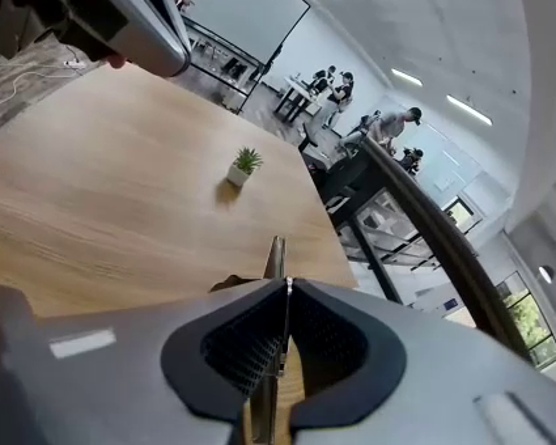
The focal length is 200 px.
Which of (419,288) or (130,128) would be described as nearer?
(130,128)

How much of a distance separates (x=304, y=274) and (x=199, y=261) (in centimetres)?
21.3

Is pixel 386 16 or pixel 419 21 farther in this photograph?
pixel 386 16

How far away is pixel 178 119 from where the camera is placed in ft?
1.48

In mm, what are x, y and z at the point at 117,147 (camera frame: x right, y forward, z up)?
(-304, 295, 126)

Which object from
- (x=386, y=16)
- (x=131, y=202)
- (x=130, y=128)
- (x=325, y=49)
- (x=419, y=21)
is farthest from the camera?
(x=325, y=49)

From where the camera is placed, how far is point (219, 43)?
5.965 ft

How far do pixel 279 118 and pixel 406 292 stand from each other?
12.992 ft

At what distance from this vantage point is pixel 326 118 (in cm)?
360.5

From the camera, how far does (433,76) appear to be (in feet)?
11.47

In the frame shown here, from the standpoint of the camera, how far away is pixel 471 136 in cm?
313.2

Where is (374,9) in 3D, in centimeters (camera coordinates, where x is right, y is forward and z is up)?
(226.7, 265.9, 494.7)

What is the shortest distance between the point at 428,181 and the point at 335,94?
10.339ft

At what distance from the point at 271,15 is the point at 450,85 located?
5125 mm

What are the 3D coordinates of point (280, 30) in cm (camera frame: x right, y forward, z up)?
(-0.9, 155.7, 210.2)

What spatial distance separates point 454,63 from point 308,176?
5.20m

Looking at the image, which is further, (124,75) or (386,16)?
(386,16)

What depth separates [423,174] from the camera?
411.1cm

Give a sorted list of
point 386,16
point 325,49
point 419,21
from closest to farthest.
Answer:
point 419,21, point 386,16, point 325,49

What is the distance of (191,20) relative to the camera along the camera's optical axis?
4.588 feet

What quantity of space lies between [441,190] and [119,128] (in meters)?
5.51

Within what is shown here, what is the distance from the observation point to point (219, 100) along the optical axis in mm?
2656

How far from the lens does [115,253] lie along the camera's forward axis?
224 mm
